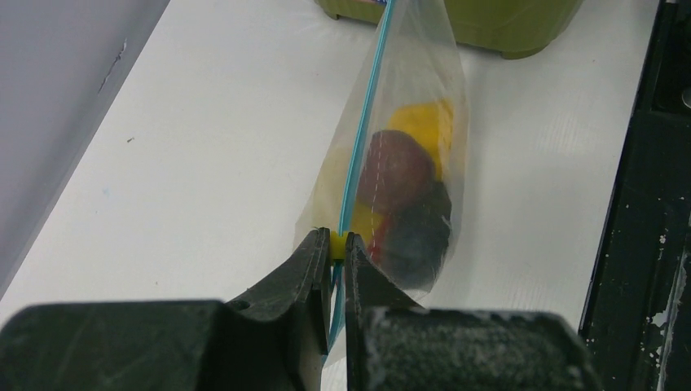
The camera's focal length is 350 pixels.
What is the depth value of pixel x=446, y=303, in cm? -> It's 36.9 cm away.
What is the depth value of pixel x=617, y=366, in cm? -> It's 32.2 cm away.
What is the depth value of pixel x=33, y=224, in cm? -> It's 51.9 cm away.
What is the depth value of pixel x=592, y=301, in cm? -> It's 34.1 cm away.
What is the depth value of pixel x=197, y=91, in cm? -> It's 52.0 cm away.
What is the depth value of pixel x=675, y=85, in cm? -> It's 37.7 cm away.
